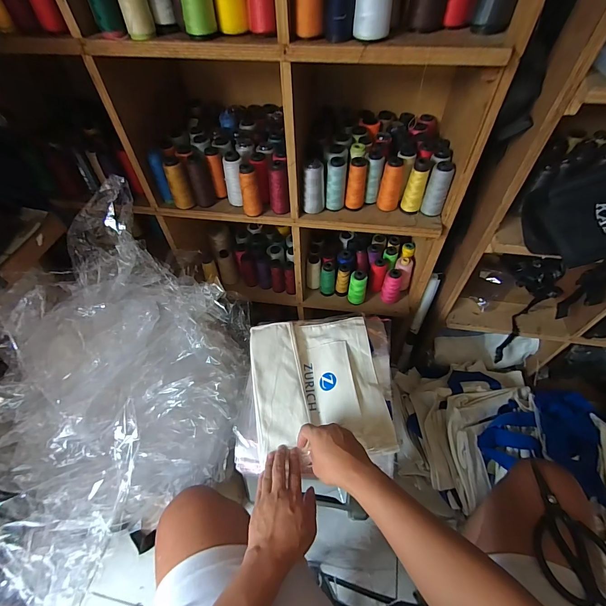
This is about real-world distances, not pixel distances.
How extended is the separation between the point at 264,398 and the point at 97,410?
32.3 cm

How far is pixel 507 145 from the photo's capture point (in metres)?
0.65

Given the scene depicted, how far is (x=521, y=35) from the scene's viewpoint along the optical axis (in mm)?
460

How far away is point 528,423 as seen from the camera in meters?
0.80

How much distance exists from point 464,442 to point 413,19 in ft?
2.88

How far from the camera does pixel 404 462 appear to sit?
891 millimetres

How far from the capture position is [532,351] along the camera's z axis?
40.13 inches

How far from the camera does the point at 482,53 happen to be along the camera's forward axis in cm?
45.9

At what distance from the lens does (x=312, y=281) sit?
38.69 inches

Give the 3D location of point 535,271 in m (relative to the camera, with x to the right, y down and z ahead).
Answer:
(0.678, -0.093, 0.940)

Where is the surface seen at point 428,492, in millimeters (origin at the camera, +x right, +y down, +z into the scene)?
(335, 508, 865)

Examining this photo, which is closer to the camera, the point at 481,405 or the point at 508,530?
the point at 508,530

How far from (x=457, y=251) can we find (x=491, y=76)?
1.395ft

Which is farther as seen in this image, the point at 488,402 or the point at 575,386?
the point at 575,386

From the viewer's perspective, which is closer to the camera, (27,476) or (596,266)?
(27,476)

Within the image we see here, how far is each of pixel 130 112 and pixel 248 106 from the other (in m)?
0.32

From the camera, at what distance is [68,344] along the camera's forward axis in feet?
2.05

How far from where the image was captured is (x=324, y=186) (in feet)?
2.33

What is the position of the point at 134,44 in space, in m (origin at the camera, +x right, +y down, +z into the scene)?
(-0.271, -0.415, 0.518)

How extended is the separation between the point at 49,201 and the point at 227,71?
0.54m

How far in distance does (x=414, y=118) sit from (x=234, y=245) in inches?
23.75

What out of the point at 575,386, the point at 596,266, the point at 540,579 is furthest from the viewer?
the point at 575,386

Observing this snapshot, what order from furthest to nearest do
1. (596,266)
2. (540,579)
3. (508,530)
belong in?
(596,266) > (508,530) > (540,579)
